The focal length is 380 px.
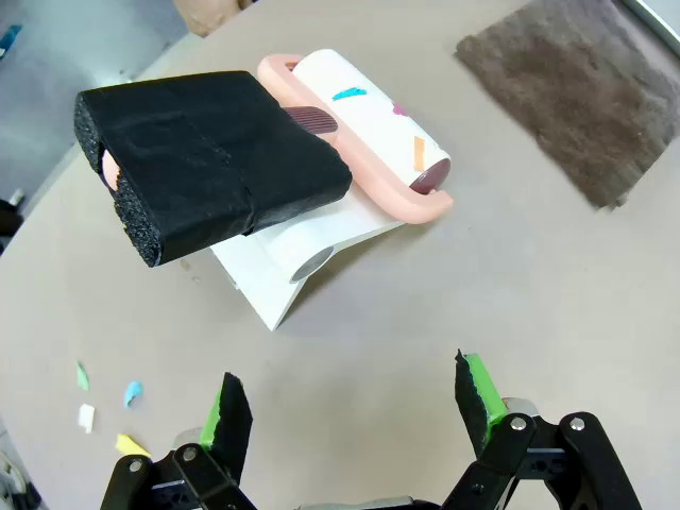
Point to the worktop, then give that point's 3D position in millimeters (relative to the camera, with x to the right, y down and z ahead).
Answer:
(553, 298), at (133, 16, 225)

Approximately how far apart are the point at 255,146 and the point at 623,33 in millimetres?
325

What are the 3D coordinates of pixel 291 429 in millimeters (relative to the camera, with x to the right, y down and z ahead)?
(-37, 102, 235)

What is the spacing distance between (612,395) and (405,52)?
11.43 inches

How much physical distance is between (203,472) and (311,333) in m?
0.156

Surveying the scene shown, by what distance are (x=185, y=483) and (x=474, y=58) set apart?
293 mm

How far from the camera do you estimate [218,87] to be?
0.460ft

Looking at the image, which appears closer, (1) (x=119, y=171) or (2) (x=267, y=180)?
(1) (x=119, y=171)

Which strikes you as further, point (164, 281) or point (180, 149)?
point (164, 281)

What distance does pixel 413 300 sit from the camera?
9.26 inches

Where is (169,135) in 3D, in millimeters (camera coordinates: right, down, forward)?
(-60, -47, 114)

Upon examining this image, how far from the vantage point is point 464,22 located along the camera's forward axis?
0.251 meters

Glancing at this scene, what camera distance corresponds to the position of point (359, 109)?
18.3cm

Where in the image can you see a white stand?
(276, 282)

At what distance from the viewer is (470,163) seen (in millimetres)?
240

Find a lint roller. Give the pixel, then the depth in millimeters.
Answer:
(367, 121), 182 millimeters

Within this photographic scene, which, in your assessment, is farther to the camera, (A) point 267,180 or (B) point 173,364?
(B) point 173,364

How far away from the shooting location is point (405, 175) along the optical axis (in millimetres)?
178

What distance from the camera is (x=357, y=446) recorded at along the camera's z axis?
9.04 inches

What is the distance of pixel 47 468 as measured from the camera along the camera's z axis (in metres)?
0.254
